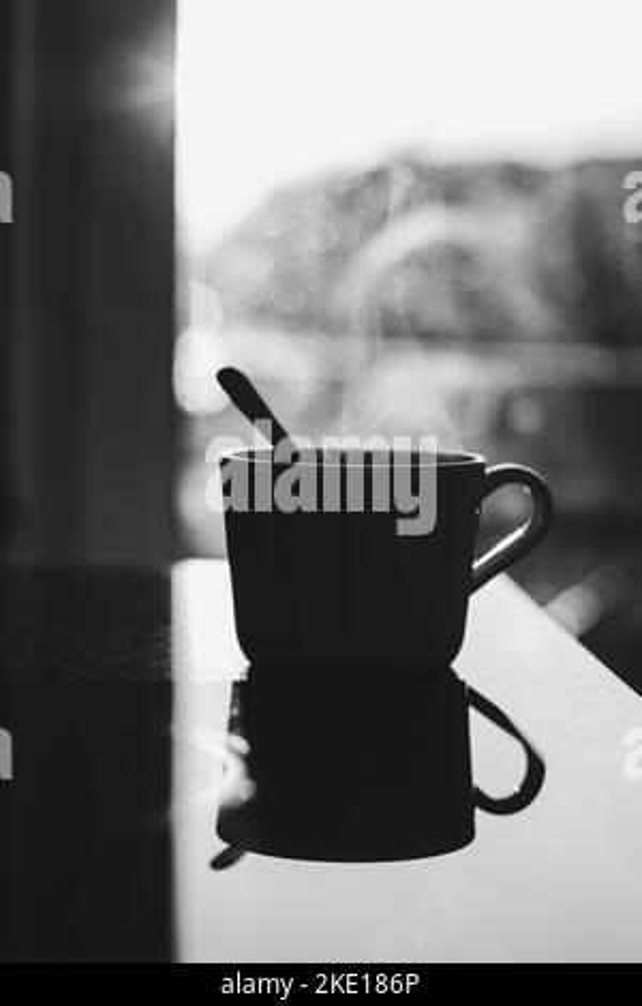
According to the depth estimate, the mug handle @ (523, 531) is 71 centimetres from the camera.
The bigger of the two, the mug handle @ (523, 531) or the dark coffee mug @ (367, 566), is the dark coffee mug.
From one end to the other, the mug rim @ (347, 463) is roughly 9 centimetres.
